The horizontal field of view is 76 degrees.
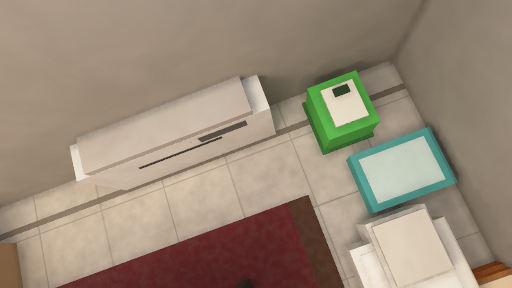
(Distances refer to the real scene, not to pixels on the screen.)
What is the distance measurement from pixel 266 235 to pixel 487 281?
118.9 centimetres

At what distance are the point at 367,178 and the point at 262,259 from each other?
78.9cm

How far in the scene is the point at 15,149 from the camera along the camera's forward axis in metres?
1.601

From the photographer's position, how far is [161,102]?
166.2cm

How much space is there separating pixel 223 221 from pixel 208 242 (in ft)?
0.512

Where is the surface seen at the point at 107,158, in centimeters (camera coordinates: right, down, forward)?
(-74.4, 7.3, 166.0)

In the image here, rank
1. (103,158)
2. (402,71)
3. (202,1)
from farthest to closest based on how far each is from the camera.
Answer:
(402,71) → (103,158) → (202,1)

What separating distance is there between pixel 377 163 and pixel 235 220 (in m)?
0.927

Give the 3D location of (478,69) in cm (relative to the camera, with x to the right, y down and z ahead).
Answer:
(96.1, -32.2, 143.0)

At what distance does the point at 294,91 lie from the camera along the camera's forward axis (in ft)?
7.019

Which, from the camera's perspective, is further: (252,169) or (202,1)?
(252,169)

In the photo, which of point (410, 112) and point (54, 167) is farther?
point (410, 112)

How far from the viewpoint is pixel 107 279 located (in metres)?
2.086

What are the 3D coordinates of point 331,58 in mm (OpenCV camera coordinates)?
(425, -481, 1862)

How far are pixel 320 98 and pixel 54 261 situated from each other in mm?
1996

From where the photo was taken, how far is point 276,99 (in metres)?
2.163

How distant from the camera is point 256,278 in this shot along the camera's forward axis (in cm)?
198.1

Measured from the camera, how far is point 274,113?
87.27 inches

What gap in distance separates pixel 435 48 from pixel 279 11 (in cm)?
90.3

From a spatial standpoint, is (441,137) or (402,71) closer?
(441,137)

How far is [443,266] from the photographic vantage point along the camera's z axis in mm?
1589

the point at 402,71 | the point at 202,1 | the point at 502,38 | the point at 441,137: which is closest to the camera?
the point at 202,1

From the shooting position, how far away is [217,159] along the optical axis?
86.29 inches
